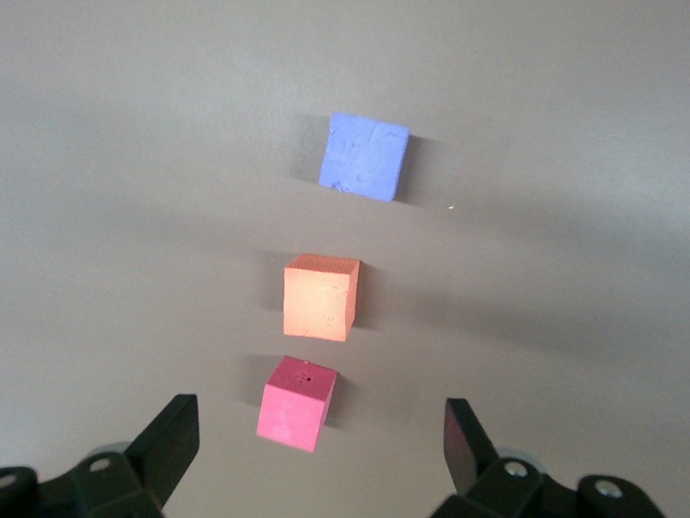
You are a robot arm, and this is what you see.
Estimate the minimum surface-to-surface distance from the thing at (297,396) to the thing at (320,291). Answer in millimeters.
53
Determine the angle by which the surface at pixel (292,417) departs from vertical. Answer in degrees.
89
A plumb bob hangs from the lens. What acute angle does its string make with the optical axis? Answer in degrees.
16
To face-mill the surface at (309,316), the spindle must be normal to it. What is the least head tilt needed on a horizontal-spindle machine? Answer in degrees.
87
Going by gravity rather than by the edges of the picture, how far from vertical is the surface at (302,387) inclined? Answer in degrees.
2
